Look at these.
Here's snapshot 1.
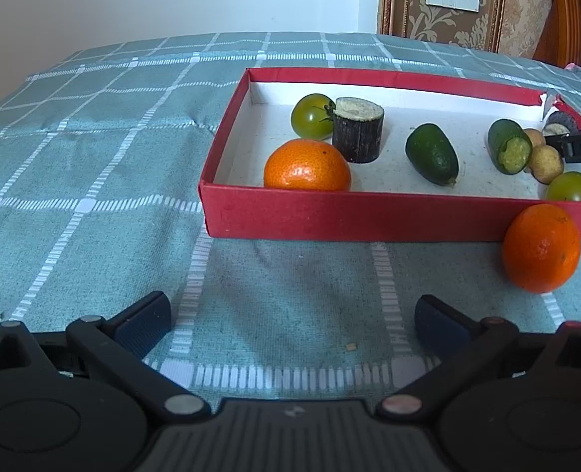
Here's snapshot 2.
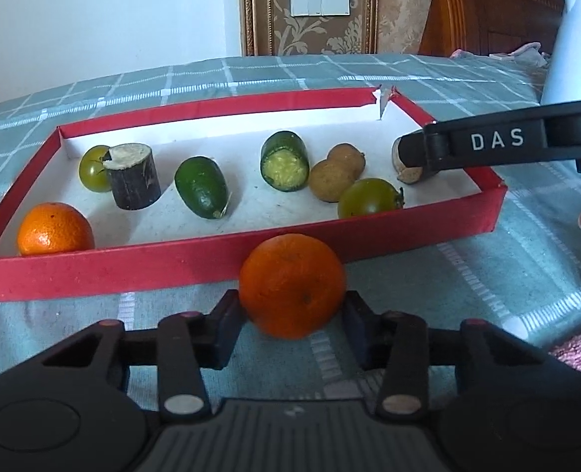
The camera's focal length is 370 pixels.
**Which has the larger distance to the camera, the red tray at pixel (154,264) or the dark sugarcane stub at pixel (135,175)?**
It would be the dark sugarcane stub.

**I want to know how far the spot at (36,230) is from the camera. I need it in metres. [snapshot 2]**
That's 0.151m.

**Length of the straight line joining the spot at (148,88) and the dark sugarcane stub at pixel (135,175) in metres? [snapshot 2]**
Estimated: 0.309m.

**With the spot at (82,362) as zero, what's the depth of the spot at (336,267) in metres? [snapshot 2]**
Close to 0.061m.

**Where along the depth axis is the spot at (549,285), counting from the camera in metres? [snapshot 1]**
Roughly 0.143m.

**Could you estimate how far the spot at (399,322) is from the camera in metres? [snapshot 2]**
The spot at (399,322) sits about 0.100m away.

